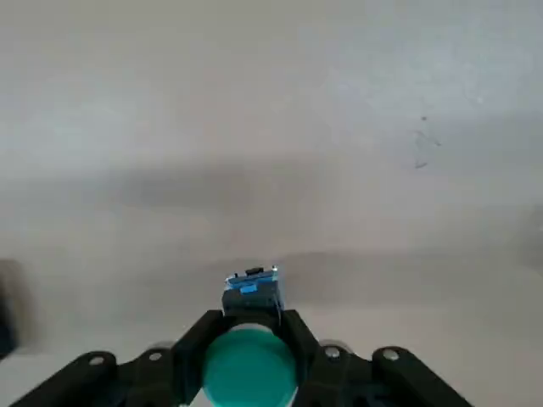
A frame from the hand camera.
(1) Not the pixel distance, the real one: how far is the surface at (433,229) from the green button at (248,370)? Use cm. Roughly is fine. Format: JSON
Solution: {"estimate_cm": 16}
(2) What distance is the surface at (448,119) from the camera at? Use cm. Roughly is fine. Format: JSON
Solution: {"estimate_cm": 20}
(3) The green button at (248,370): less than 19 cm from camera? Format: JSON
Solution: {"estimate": true}
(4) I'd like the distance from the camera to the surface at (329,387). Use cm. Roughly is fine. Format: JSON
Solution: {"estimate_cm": 8}
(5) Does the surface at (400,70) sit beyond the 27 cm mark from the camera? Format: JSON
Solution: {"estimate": false}
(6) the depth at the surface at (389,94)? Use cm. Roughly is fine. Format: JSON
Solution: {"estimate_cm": 20}
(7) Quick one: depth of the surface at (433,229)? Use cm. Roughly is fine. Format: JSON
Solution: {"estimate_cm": 22}
